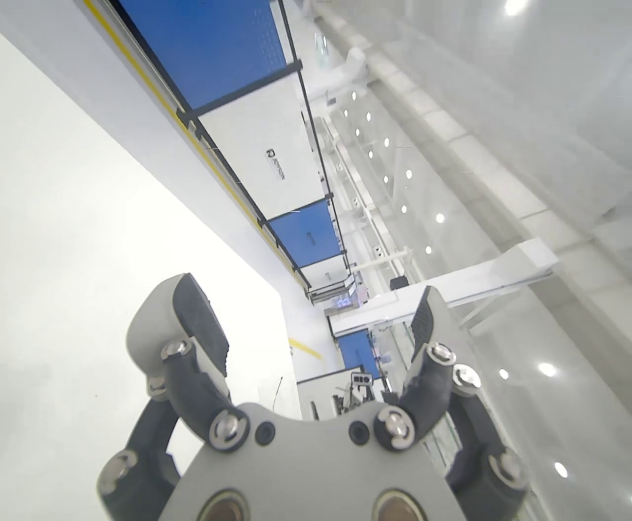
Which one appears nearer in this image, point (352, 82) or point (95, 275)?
point (95, 275)

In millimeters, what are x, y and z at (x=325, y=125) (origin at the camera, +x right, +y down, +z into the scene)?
(365, -3587, 5567)

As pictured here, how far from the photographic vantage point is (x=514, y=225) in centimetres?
318.3

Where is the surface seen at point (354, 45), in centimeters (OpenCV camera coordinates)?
(87.7, -455.9, 451.9)

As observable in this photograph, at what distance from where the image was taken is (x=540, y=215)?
305.4 centimetres

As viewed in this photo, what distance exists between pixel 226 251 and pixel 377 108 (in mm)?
5935

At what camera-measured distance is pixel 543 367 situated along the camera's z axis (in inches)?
116.74

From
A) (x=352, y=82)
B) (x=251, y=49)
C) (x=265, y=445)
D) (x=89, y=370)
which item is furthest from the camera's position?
(x=352, y=82)

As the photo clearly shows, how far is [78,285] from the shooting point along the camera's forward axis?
9.09 inches

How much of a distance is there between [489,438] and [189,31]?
6.075 feet

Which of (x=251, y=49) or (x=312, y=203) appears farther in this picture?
(x=312, y=203)

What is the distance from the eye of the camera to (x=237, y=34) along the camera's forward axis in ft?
3.975

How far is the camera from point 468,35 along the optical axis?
2910 millimetres

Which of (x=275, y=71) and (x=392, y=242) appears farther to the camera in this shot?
(x=392, y=242)

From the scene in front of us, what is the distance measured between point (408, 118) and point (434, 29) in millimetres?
1346

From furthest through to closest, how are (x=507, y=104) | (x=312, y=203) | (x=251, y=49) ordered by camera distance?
1. (x=507, y=104)
2. (x=312, y=203)
3. (x=251, y=49)

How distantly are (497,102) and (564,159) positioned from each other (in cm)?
113.1

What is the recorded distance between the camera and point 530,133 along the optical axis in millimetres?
2850

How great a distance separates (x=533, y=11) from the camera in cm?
225.7

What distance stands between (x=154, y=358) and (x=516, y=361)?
4703mm

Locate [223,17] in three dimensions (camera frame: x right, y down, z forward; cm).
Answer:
(-46.2, -130.9, 115.4)

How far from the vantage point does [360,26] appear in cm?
453.9

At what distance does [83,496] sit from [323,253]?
264.1cm
